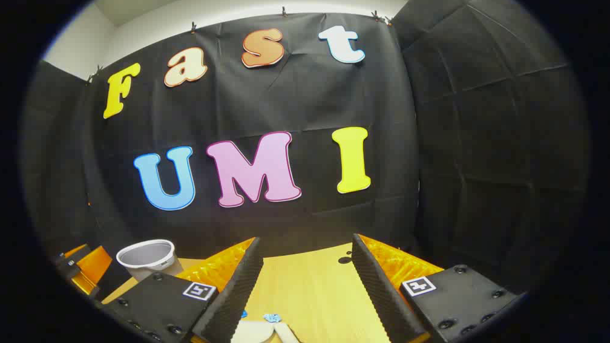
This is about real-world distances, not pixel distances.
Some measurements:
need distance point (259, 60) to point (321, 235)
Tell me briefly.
Just about 90.9 cm.
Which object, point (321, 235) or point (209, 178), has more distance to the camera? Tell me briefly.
Probably point (321, 235).
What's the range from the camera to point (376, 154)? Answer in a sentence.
Point (376, 154) sits about 83.2 cm away.
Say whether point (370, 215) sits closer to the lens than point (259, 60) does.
No
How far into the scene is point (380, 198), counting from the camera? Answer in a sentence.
That's 86.2 cm.
